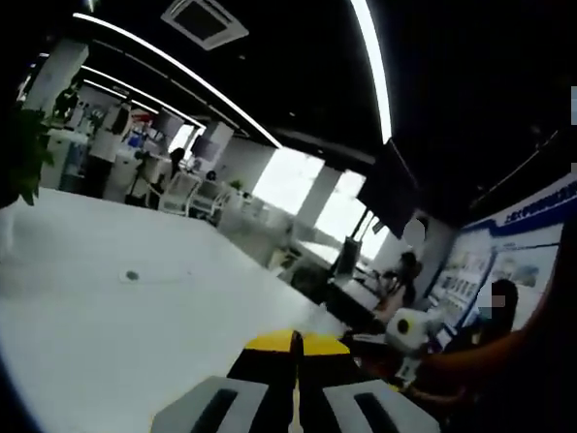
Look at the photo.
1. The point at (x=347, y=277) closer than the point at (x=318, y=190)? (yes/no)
yes
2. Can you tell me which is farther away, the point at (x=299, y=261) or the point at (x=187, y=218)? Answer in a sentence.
I'd go with the point at (x=299, y=261).
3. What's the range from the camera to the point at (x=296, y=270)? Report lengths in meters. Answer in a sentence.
I'd say 2.37 m.
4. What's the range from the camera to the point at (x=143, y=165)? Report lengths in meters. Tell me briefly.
2.47 m or so.
